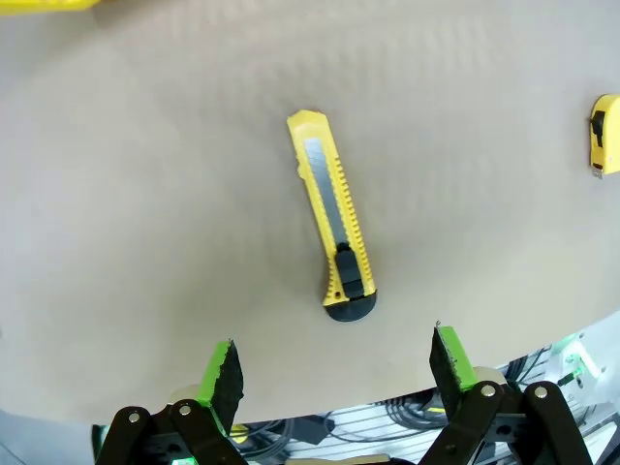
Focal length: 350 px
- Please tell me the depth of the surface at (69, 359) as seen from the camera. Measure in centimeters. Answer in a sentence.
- In camera coordinates, the surface at (69, 359) has a depth of 27.6 centimeters.
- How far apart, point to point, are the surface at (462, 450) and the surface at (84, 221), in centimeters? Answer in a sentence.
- From the surface at (462, 450) to the surface at (84, 221) it is 26.2 centimeters.
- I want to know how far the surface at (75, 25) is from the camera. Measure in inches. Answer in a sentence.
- The surface at (75, 25) lies at roughly 6.6 inches from the camera.
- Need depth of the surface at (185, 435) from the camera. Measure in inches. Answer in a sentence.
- Looking through the camera, the surface at (185, 435) is about 3.3 inches away.
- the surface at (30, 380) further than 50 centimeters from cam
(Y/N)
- N
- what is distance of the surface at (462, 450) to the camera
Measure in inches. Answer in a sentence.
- The camera is separated from the surface at (462, 450) by 2.7 inches.
